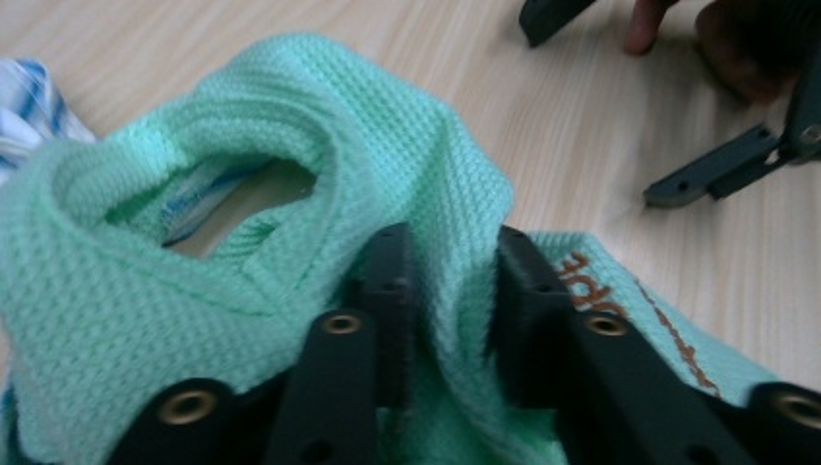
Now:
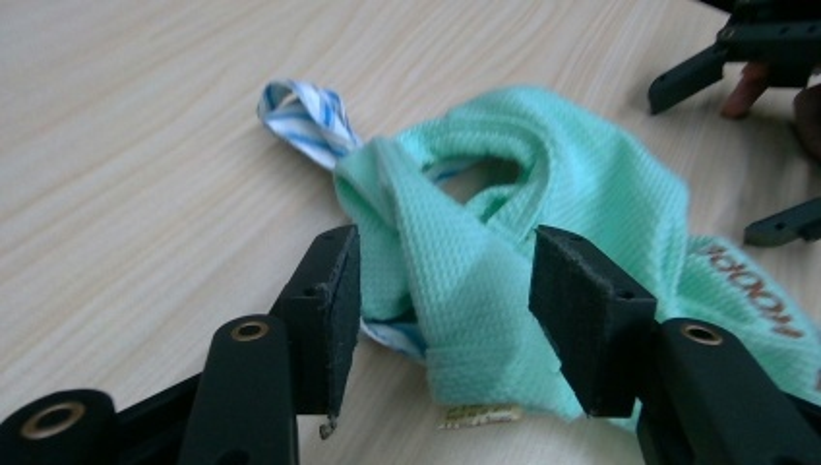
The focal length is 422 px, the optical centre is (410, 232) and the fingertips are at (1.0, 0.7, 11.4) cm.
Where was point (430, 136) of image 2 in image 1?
[175, 126]
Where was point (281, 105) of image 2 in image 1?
out of view
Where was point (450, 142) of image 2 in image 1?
[200, 135]
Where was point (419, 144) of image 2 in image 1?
[161, 138]
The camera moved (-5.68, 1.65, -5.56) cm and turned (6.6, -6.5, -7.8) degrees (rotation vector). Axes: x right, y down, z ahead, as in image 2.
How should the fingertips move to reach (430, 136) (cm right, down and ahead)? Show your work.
Match in image 1: (175, 126)
Lens distortion: small
Corrected for the turn = (175, 126) rotated by (-6.6, 6.5, 7.8) degrees = (251, 155)
Shift in x = 251 - 430 = -179 px
Pixels from centre = 251 - 410 = -159 px
Depth = (focal length × move right - pixels from centre × move ahead) / shift = (422 × (-5.68) - (-159) × (-5.56)) / (-179) = (-2396.96 - 884.04) / (-179) = -3281 / (-179) = 18.3 cm
Right of the camera = (x - centre x) × depth / focal length = (430 - 410) × 18.3 / 422 = 0.9 cm
Down from the camera = (y - centre y) × depth / focal length = (136 - 232) × 18.3 / 422 = -4.2 cm
Offset = (right, down, depth) - fingertips = (0.9, -4.2, 18.3) - (1.0, 0.7, 11.4) = (-0.1, -4.9, 6.9) cm
Between the fingers? no
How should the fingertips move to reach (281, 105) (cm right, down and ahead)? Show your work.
Match in image 1: out of view, so can't triangulate
Depth by eye ≈ 19.8 cm
Right of the camera = (x - centre x) × depth / focal length = (281 - 410) × 19.8 / 422 = -6.1 cm
Down from the camera = (y - centre y) × depth / focal length = (105 - 232) × 19.8 / 422 = -6.0 cm
Offset = (right, down, depth) - fingertips = (-6.1, -6.0, 19.8) - (1.0, 0.7, 11.4) = (-7.1, -6.7, 8.4) cm
Between the fingers? no
